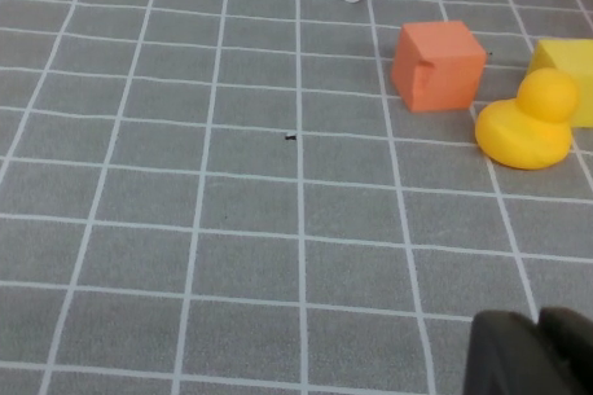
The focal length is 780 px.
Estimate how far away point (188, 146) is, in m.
0.415
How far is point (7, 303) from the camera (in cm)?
33.1
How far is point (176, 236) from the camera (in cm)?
36.4
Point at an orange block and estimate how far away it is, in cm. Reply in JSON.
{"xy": [440, 58], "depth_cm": 42.2}
